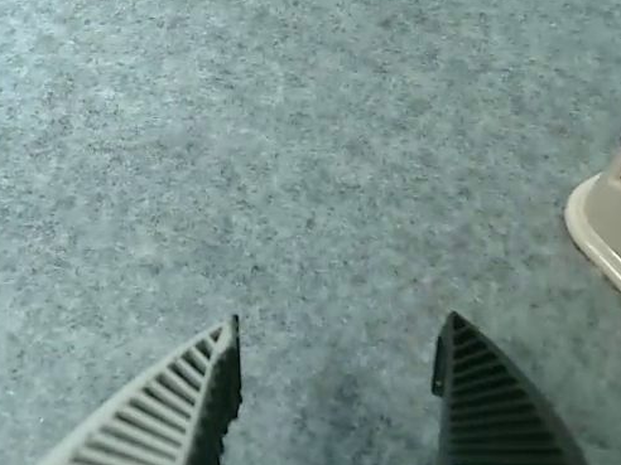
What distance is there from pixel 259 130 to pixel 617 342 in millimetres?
122

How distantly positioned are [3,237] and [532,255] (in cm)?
15.5

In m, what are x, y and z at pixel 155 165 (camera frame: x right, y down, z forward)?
(-0.049, -0.021, 0.179)

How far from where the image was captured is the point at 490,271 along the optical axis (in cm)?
16.7

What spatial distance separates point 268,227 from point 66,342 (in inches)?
2.53

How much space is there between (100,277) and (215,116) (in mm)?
64

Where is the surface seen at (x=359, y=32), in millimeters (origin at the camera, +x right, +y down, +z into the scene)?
(17, -72, 206)

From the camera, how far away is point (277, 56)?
0.200 m

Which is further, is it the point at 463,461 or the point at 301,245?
the point at 301,245

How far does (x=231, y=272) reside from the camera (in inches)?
6.47

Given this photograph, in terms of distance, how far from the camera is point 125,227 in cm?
16.9

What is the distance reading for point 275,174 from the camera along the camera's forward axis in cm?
17.8

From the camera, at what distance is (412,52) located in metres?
0.201

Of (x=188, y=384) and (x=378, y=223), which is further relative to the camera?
(x=378, y=223)

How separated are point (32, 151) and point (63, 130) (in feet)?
0.039

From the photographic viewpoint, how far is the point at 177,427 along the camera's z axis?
0.301ft

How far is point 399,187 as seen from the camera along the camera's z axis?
178 millimetres

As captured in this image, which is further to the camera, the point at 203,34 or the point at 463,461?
the point at 203,34

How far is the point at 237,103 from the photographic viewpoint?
190 millimetres

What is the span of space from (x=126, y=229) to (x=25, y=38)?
0.289ft

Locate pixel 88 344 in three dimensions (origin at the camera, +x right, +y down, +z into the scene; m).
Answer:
(-0.060, 0.031, 0.155)
